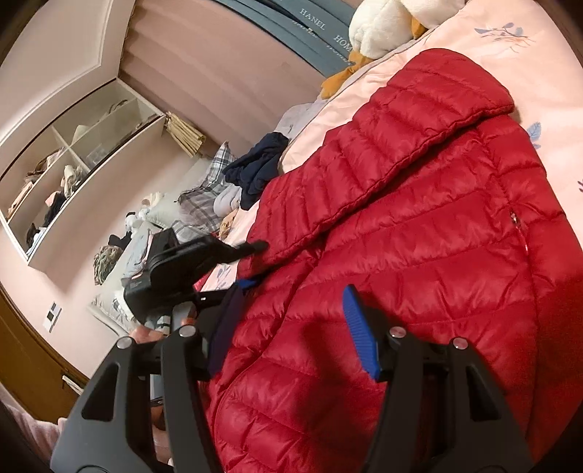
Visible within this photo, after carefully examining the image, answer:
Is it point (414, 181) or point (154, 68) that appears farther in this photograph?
point (154, 68)

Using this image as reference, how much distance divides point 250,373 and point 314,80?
1.42 metres

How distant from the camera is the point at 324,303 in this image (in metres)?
0.14

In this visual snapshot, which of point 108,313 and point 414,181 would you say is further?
point 108,313

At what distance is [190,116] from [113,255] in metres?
1.24

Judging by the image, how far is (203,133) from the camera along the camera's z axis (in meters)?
1.66

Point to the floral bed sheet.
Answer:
(491, 36)

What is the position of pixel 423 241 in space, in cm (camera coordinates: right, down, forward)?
(7.5, 0.6, 11.3)

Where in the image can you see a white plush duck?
(383,26)

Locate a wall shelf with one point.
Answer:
(73,163)

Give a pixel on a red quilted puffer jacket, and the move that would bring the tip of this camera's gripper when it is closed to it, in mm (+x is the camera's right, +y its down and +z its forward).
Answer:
(418, 218), offset (78, -44, -4)

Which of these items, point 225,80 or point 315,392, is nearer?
point 315,392

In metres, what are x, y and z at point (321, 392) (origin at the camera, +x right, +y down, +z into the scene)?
(0.014, 0.080, 0.089)

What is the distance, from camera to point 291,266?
22.3 cm

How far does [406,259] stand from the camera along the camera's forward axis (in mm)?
117

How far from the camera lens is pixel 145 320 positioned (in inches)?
7.43

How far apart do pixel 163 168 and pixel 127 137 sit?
17.26 inches

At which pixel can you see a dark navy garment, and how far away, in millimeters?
(258, 167), 775 millimeters

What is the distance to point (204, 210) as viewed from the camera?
116.6cm

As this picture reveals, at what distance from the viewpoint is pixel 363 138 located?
0.692ft

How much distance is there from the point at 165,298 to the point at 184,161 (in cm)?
188.4

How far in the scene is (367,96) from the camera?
1.553 feet
